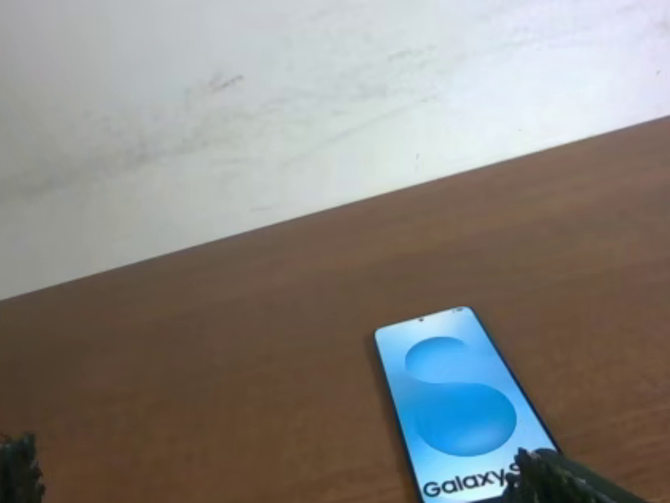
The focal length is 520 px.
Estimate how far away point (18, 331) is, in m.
0.583
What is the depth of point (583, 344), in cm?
32.8
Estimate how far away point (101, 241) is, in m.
0.638
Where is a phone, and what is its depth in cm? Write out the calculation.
Position in the image: (469, 420)
Endpoints: (401, 428), (524, 393)
Size in the image = sqrt((524 - 401)^2 + (428 - 393)^2) = 128 px
Real size: about 7.4 cm
Distance = focal length * real size / size in the image = 520 * 7.4 / 128 = 30.1 cm
